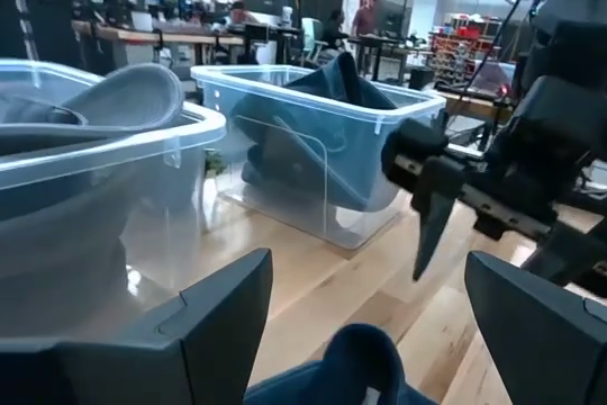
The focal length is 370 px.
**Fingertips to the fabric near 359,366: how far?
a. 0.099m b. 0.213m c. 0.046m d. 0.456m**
a

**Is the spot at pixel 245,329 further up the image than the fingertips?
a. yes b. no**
b

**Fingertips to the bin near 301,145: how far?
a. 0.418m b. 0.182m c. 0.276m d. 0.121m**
c

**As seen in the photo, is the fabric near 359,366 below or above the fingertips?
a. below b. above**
a

